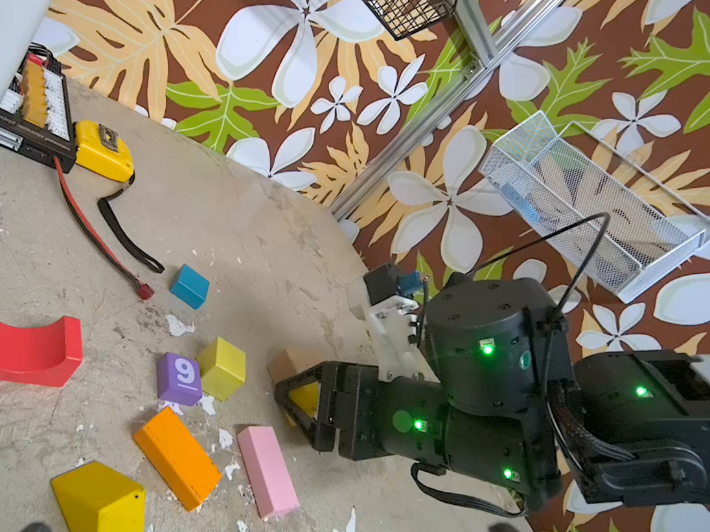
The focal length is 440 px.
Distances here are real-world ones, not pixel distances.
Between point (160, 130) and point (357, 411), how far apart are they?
0.44m

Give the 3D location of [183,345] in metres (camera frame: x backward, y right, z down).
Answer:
(-0.338, -0.142, 0.061)

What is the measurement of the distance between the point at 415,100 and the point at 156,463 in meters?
0.81

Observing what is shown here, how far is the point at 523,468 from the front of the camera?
0.916 feet

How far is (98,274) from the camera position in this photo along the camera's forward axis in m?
0.31

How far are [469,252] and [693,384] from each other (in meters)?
0.59

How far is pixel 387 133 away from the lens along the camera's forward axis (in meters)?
0.94

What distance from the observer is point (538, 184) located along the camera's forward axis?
27.58 inches

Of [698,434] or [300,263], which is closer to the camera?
[698,434]

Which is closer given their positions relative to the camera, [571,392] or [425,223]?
[571,392]

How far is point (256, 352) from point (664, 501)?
0.30 metres

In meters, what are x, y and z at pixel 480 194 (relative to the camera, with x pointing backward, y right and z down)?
(-0.887, 0.221, -0.120)

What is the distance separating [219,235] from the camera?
1.652 ft

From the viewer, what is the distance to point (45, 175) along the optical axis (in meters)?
0.33

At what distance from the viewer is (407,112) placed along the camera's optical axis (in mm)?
918

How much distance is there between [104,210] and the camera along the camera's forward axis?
0.36 m

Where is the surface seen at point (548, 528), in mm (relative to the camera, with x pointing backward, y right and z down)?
(-745, 301, 397)

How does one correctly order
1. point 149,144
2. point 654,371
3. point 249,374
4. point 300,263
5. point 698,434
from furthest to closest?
1. point 300,263
2. point 149,144
3. point 249,374
4. point 654,371
5. point 698,434

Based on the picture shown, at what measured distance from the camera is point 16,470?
184 mm

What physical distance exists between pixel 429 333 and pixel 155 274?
242 mm

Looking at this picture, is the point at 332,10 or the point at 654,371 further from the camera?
the point at 332,10

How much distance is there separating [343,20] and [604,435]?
611 millimetres

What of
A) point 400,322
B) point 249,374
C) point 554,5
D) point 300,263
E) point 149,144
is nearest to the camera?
point 400,322
